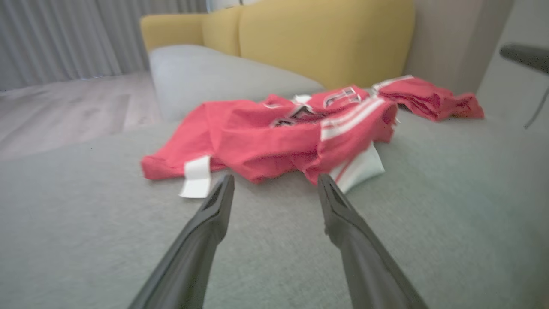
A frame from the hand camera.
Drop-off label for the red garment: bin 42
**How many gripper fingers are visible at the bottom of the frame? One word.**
Two

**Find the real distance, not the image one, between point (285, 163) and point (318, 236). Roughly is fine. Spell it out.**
Eight centimetres

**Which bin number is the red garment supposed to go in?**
Bin 42

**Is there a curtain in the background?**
Yes, at upper left

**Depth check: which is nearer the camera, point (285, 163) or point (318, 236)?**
Point (318, 236)

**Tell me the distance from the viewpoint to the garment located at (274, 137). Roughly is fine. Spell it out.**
Twenty centimetres

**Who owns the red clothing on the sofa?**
Can't tell who owns it from the photo.

